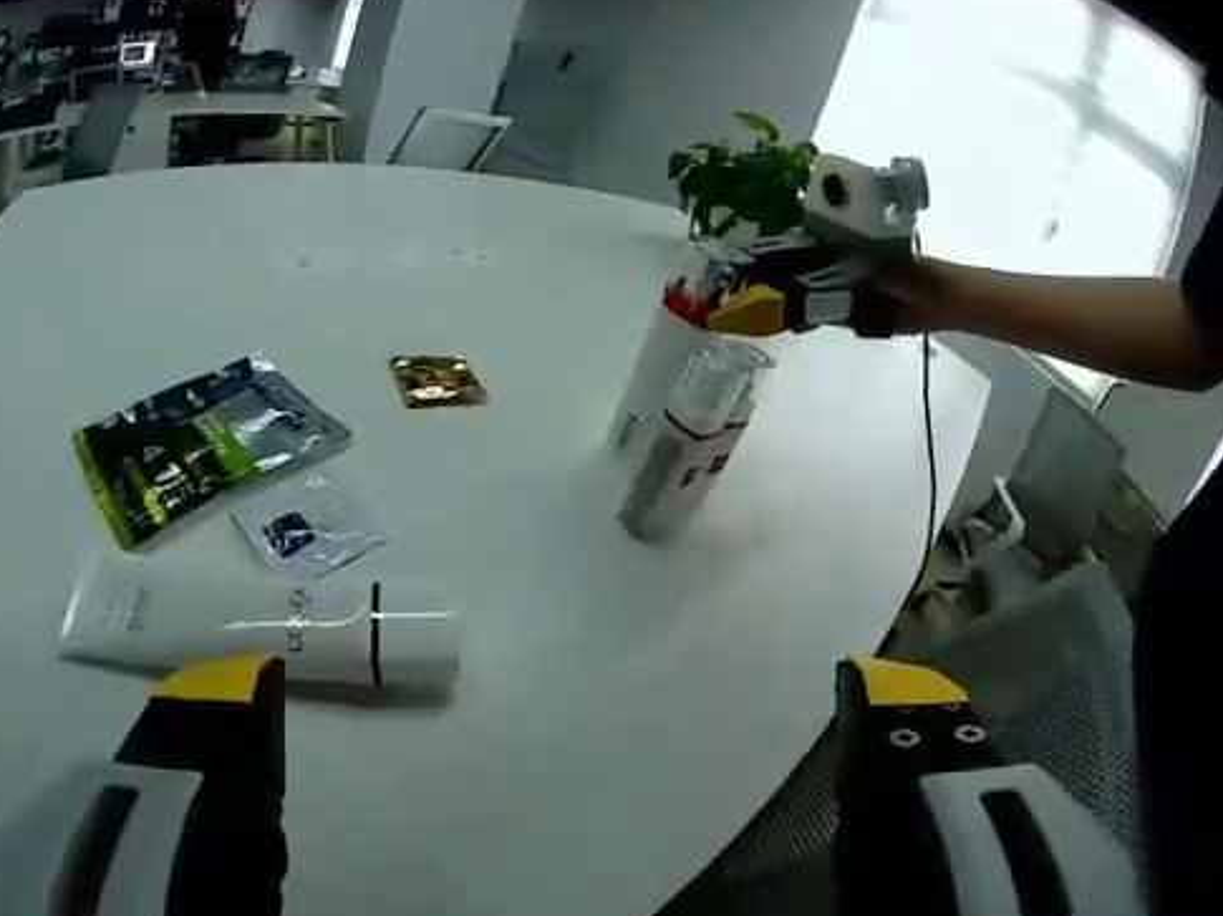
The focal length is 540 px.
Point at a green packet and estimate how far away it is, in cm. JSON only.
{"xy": [205, 440], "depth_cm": 27.0}
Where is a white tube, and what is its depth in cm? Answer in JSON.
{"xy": [258, 629], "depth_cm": 17.8}
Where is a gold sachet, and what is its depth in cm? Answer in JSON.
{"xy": [437, 377], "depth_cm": 40.4}
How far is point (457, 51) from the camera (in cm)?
235.8
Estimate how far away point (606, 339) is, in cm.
55.7
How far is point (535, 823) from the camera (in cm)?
16.9
